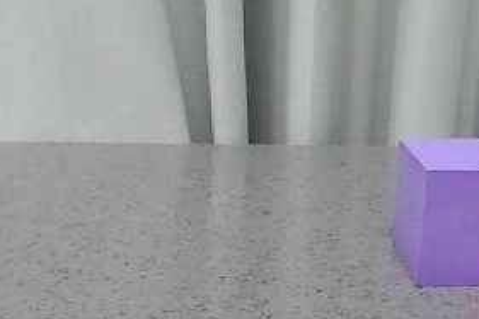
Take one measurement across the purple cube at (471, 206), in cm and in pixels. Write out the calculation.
Actual span ≈ 7.7 cm
Edge pixels: (471, 139), (471, 284)
Apparent span = 284 - 139 = 145 px
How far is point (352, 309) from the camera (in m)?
0.380
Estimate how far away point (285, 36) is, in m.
0.647
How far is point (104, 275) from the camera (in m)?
0.407
